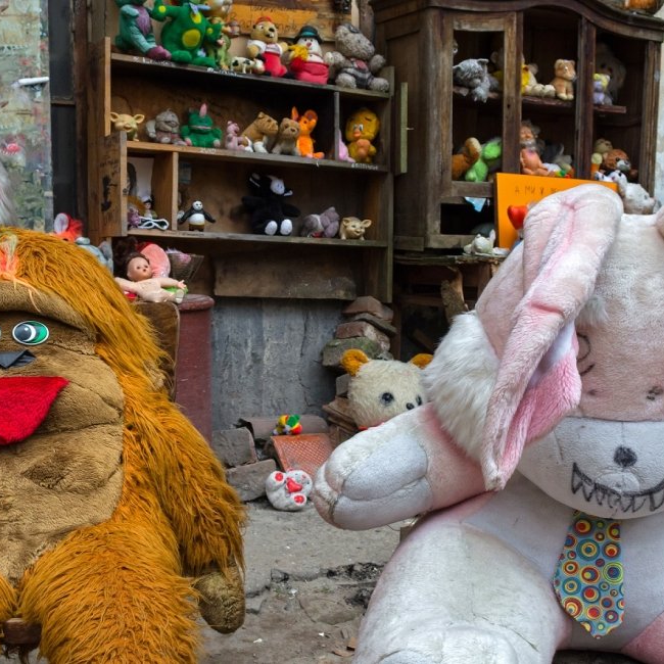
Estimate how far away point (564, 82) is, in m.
5.660
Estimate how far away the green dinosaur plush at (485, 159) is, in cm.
540.6
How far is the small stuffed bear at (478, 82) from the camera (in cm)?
528.9
